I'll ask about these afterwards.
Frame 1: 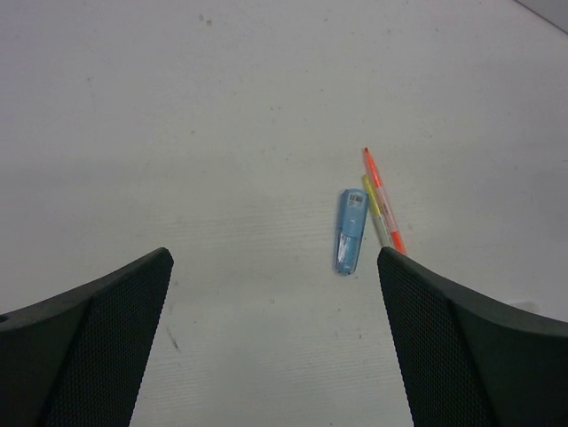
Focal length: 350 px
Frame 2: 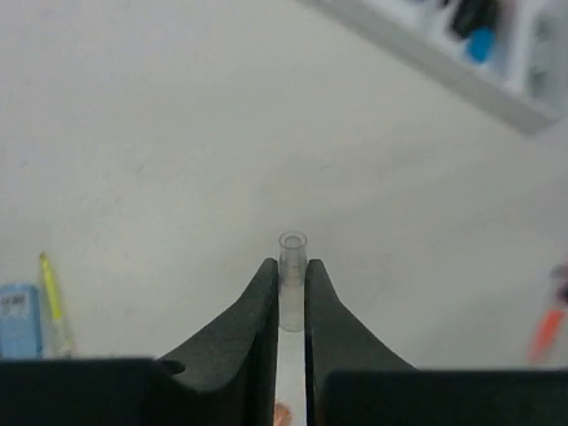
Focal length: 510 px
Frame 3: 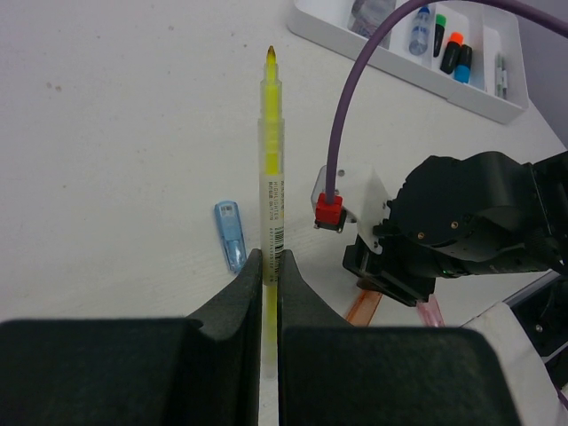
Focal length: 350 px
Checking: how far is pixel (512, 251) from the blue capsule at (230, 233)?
About 0.269 m.
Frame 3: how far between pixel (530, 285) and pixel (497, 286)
Straight line: 0.058 m.
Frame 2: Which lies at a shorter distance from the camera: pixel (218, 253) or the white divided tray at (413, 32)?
Pixel (218, 253), it seems.
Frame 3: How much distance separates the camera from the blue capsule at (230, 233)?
The blue capsule at (230, 233) sits about 0.390 m away.
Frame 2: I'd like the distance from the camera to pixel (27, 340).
0.321 m.
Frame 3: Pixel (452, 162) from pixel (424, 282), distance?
About 0.156 m.
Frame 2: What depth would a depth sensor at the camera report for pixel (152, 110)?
Roughly 0.400 m from the viewpoint.
